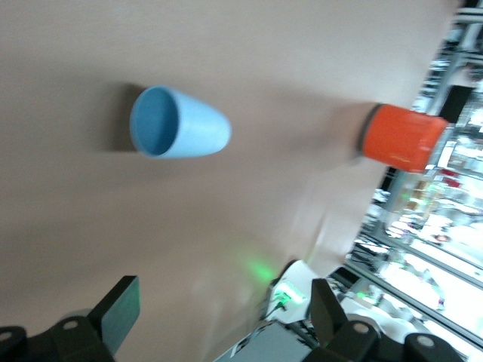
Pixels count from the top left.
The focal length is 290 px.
the cup at column 182, row 137 max extent:
0.12 meters
the orange can physical width:
0.20 meters
gripper opening for the cup at column 182, row 137:
0.07 meters
3D dist the cup at column 182, row 137 to the orange can at column 400, row 137:
0.77 meters
more distant: the cup at column 182, row 137 or the orange can:
the orange can
